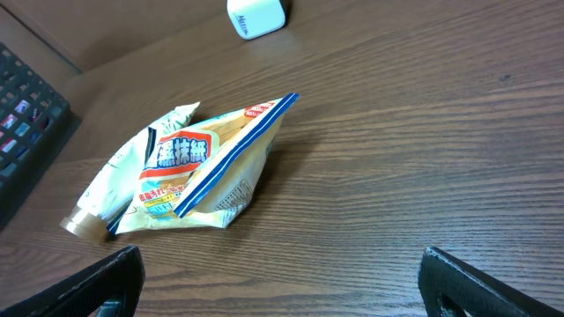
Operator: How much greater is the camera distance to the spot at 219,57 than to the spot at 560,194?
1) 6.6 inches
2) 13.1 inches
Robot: 2
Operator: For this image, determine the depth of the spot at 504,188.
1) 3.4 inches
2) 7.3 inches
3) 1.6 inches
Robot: 2
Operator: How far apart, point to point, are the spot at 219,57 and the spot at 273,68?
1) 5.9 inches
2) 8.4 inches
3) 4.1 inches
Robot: 1
